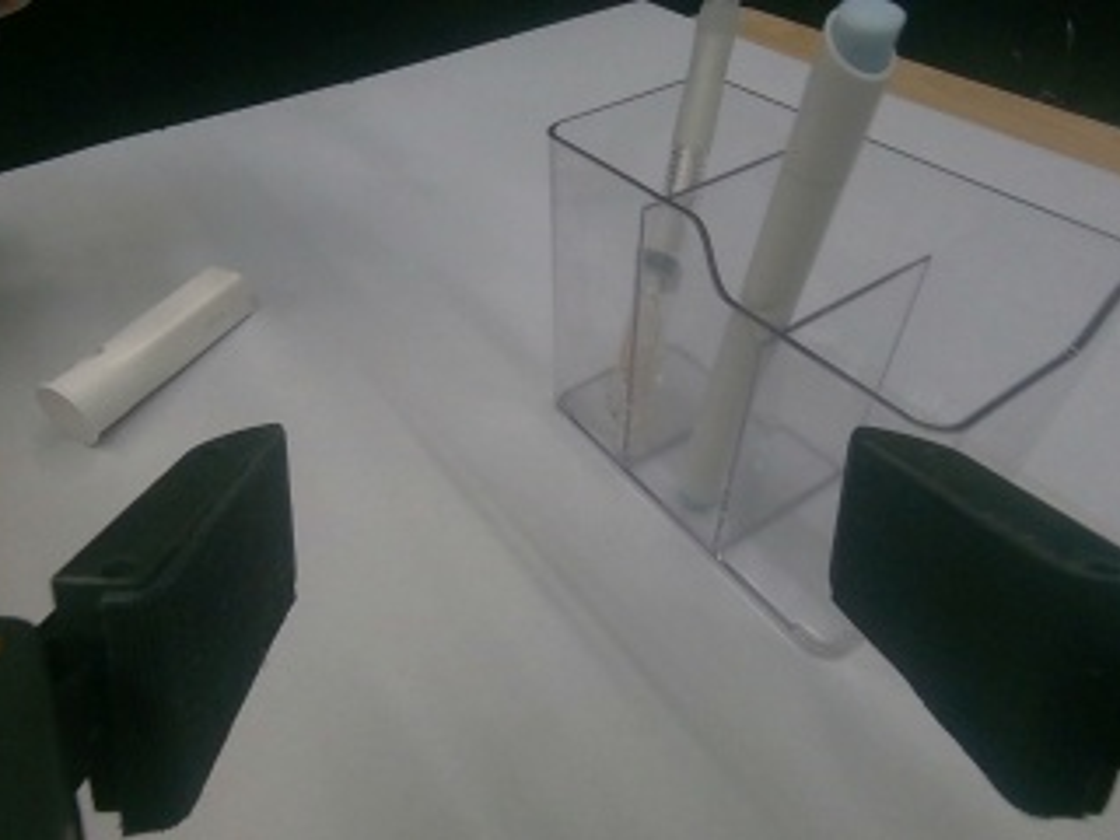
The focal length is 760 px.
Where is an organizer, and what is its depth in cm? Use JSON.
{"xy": [967, 288], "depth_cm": 18.2}
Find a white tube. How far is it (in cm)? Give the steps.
Pixel: (141, 358)
Endpoints: (56, 421), (247, 286)
Apparent size = sqrt((247 - 56)^2 + (421 - 286)^2) = 234 px
Physical size ≈ 9.3 cm
Distance = focal length * physical size / apparent size = 760 * 9.3 / 234 = 30.2 cm
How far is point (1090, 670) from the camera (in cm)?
6.5
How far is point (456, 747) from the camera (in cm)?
19.1
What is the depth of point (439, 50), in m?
0.60
